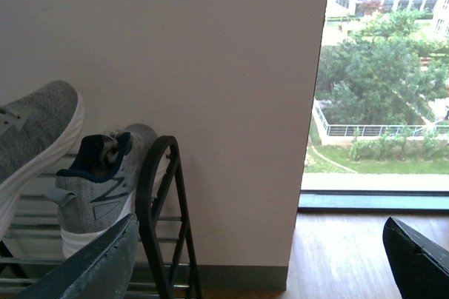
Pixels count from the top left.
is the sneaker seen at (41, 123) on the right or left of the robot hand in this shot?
left
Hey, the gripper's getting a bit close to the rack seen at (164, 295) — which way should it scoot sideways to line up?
left
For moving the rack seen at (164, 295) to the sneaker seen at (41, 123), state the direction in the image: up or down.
up
